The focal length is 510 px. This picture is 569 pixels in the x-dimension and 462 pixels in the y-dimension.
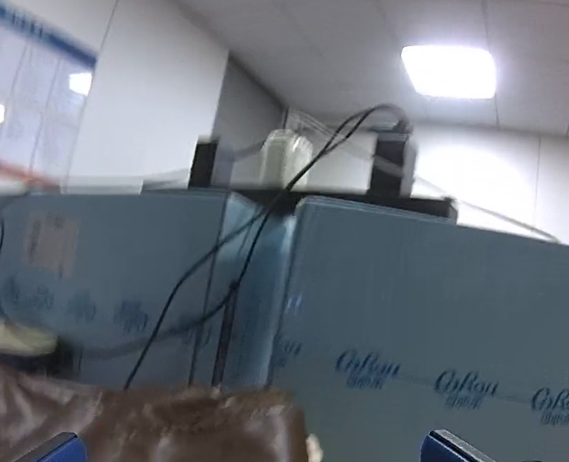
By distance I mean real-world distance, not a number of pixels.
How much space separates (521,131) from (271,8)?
6.524 feet

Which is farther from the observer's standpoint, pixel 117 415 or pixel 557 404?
pixel 557 404

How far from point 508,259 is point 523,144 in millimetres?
3497

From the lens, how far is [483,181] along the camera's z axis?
11.563 feet

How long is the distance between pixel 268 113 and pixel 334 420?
11.626 feet

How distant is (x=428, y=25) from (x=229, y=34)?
1.240 metres

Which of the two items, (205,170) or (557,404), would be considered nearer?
(557,404)

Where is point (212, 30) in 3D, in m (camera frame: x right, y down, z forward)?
(-0.442, -1.304, 3.134)

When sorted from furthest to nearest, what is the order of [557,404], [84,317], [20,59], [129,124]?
[129,124] → [20,59] → [84,317] → [557,404]

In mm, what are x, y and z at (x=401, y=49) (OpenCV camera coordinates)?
(708, -1109, 2940)

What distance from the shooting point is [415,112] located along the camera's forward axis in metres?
3.702

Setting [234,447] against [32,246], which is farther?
[32,246]

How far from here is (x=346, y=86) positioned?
3.563 m

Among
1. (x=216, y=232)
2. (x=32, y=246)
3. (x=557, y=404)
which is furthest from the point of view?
(x=32, y=246)

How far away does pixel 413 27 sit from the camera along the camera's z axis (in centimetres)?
268.4

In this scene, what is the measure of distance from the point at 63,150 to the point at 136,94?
0.569 metres

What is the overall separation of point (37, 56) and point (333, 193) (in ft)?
6.936

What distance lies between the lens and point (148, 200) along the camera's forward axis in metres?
0.545

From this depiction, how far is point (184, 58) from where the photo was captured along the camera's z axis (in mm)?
2966

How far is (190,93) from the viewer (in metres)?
3.054

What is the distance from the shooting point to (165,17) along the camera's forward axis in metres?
2.790

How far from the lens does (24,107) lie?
81.91 inches

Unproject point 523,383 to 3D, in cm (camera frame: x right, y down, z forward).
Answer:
(20.2, 12.1, 38.5)
